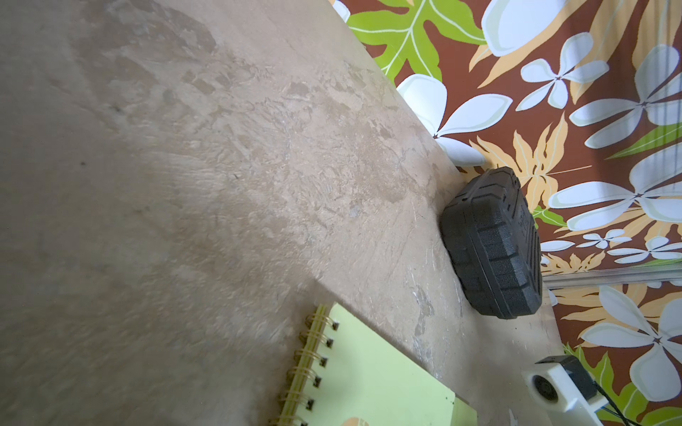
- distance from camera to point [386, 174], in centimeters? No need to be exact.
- 25 centimeters
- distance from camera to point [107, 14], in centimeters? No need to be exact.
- 11 centimeters
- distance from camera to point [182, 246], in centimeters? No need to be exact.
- 10 centimeters
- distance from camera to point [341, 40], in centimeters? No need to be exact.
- 26 centimeters
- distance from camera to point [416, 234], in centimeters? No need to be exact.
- 26 centimeters
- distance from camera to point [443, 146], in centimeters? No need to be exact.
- 45 centimeters
